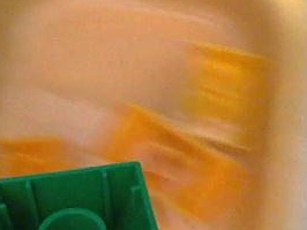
So is the orange tub at column 277, row 27 further from the camera than 120mm, would you say? -> yes
From the camera's point of view, is the point at column 32, row 183 more than 50mm away? -> yes
Judging from the image, how far is the orange tub at column 277, row 27 from the point at column 16, row 9 (mm)? Leave out the unit. -> 147
